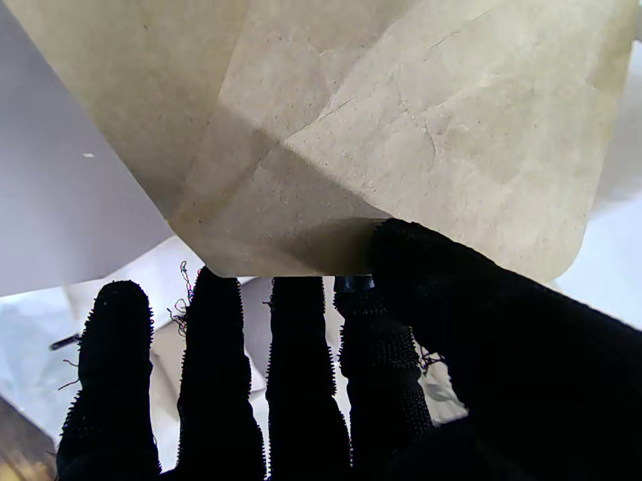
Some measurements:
- distant one of the spot at (45, 314), the spot at (43, 283): the spot at (45, 314)
- camera depth of the spot at (568, 284): 529 mm
- the spot at (164, 300) depth (from camera): 710 mm
